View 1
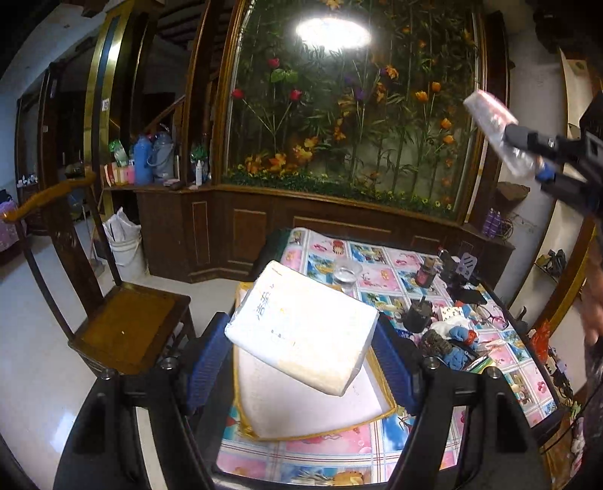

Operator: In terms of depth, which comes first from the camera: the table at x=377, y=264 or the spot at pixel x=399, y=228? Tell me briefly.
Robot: Looks like the table at x=377, y=264.
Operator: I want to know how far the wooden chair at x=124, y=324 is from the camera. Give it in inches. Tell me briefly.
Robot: About 25.3 inches.
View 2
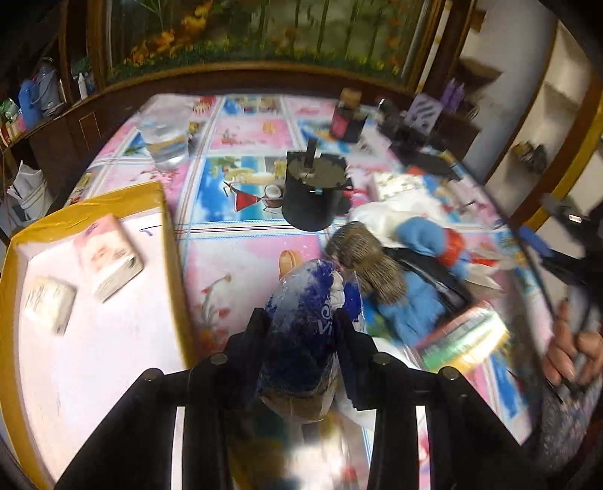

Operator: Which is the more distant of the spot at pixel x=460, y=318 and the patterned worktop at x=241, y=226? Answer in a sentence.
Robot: The patterned worktop at x=241, y=226 lies farther out.
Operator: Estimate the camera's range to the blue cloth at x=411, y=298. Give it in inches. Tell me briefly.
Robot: Roughly 6.5 inches from the viewpoint.
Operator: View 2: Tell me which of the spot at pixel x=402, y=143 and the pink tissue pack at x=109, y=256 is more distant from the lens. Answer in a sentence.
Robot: That's the spot at pixel x=402, y=143.
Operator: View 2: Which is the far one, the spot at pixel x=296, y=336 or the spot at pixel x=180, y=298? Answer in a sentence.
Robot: The spot at pixel x=180, y=298 lies farther out.
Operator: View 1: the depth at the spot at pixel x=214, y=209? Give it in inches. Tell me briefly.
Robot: Approximately 61.0 inches.
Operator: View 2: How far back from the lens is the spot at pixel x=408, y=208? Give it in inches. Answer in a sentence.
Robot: It's about 9.4 inches away.
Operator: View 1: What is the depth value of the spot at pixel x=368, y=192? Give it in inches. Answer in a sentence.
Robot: I'd say 60.2 inches.
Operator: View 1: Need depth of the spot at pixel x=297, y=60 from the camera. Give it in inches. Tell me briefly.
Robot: 44.8 inches from the camera.
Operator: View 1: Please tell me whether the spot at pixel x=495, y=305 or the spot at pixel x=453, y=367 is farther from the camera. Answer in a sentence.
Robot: It would be the spot at pixel x=495, y=305.
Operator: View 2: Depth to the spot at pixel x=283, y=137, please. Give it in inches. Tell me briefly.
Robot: 14.0 inches or so.
